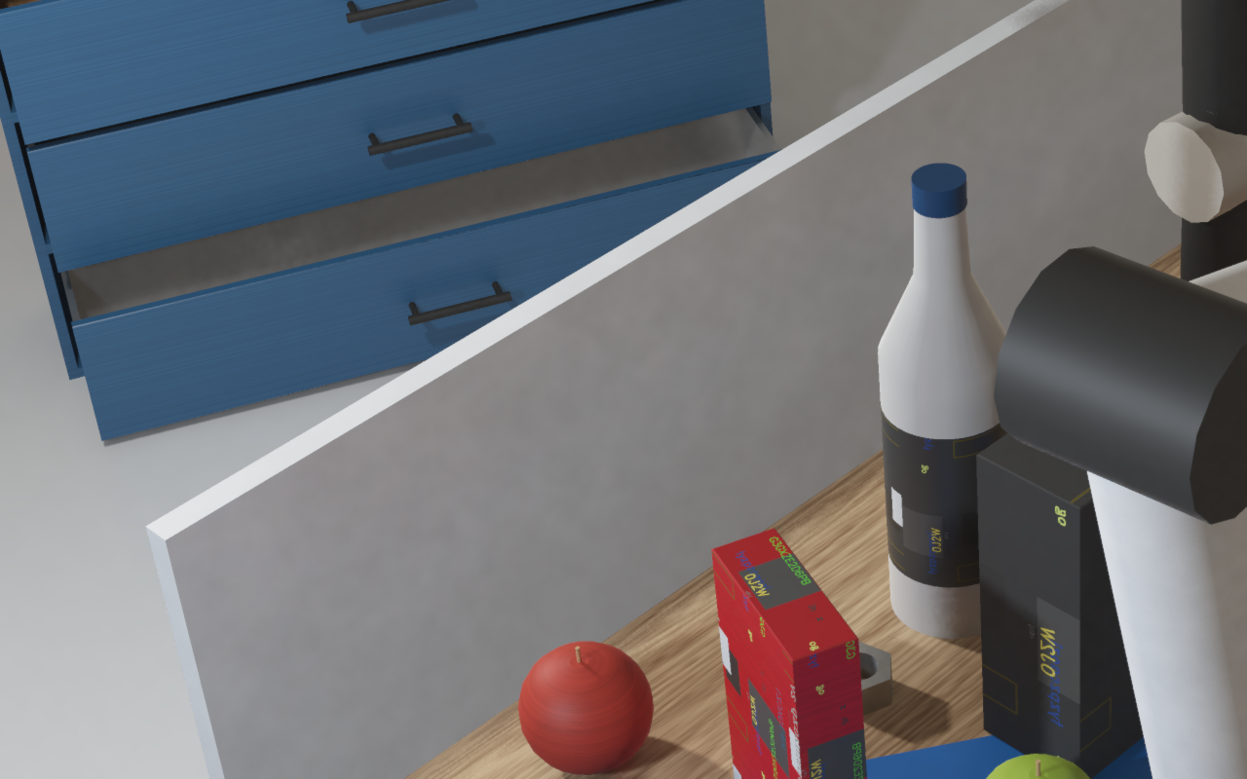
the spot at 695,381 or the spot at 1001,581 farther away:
The spot at 695,381
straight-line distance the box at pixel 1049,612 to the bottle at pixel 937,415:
0.14 m
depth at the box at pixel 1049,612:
1.49 m
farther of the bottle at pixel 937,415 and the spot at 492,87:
The spot at 492,87
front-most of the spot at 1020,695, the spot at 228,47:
The spot at 1020,695
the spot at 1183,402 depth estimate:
0.95 m
